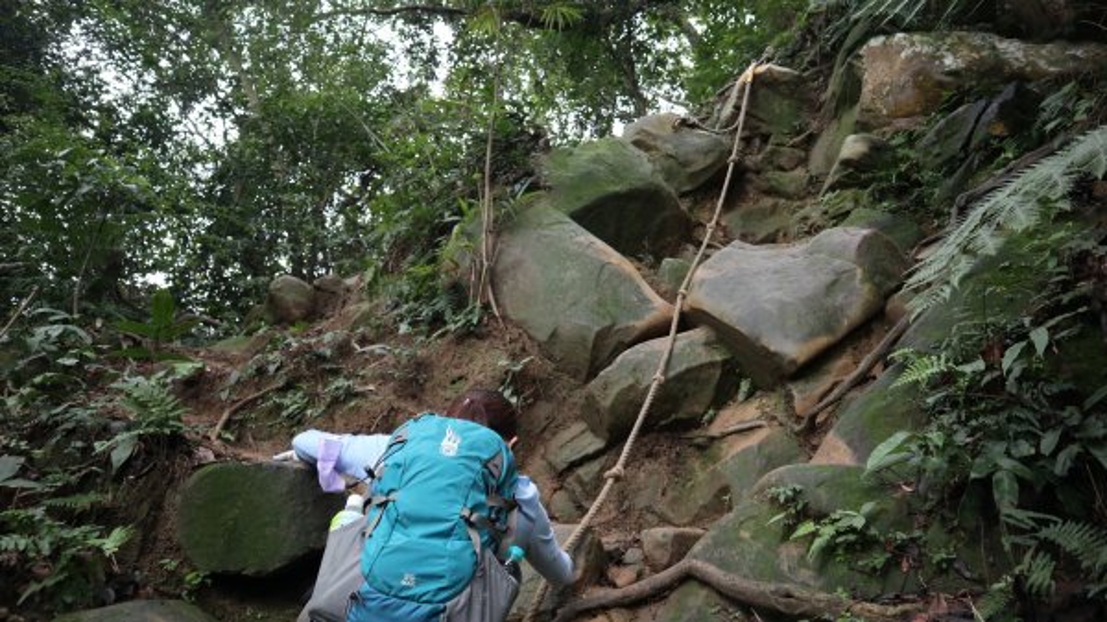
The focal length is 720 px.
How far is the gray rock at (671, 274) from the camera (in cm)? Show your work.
Opposite edges: (682, 258), (668, 294)
Actual size ~ 32.9 cm
Apparent size = sqrt((682 - 668)**2 + (294 - 258)**2) = 39 px
Depth = focal length * actual size / apparent size = 720 * 32.9 / 39 = 607.4 cm
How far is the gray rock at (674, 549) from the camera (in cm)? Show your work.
Opposite edges: (640, 535), (703, 535)
Actual size ~ 32.9 cm
Apparent size = 703 - 640 = 63 px
Depth = focal length * actual size / apparent size = 720 * 32.9 / 63 = 376.0 cm
